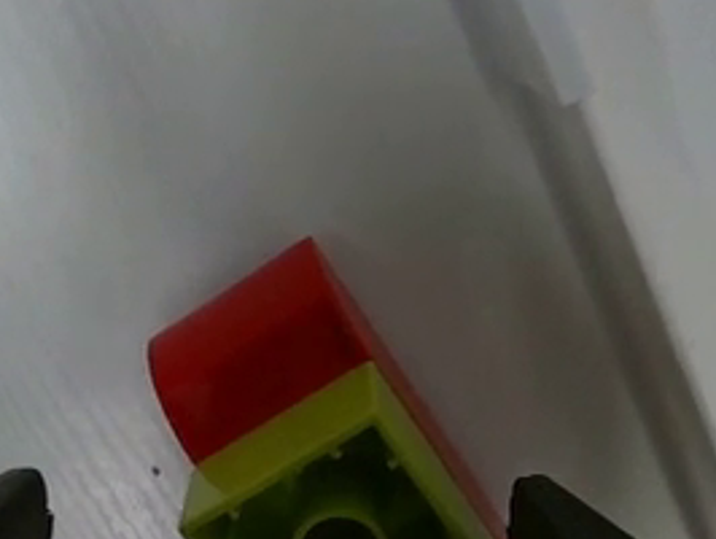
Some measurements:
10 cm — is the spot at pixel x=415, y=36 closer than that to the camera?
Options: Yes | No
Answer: No
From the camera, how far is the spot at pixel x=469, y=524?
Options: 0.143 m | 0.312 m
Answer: 0.143 m
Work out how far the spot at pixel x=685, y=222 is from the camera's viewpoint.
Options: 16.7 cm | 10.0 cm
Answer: 16.7 cm
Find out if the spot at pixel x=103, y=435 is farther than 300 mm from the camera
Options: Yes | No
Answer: No
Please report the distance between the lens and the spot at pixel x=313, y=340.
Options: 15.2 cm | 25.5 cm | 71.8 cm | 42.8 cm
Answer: 15.2 cm
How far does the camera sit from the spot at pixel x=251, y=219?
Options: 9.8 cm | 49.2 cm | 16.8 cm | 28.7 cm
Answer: 16.8 cm
